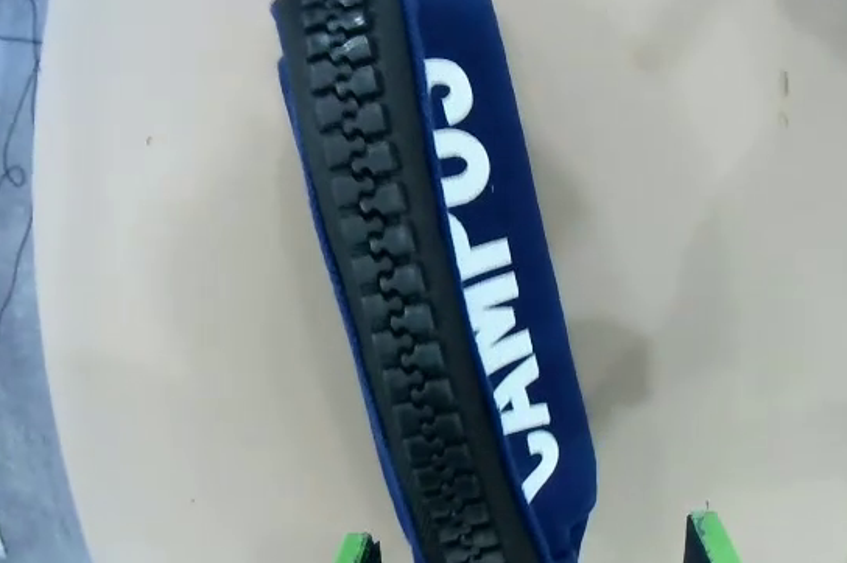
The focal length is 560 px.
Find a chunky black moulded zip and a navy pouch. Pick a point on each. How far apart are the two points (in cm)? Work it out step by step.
Chunky black moulded zip: at (343, 30), depth ~ 9.9 cm
Navy pouch: at (394, 76), depth ~ 10.2 cm
Offset across the image ~ 1.6 cm
Depth offset = 10.2 - 9.9 = 0.3 cm
Total distance = sqrt(offset across the image**2 + depth offset**2) = sqrt(1.6**2 + 0.3**2) = 1.6 cm
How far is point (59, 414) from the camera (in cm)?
23.3
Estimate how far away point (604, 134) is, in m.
0.184
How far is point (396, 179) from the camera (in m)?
0.106
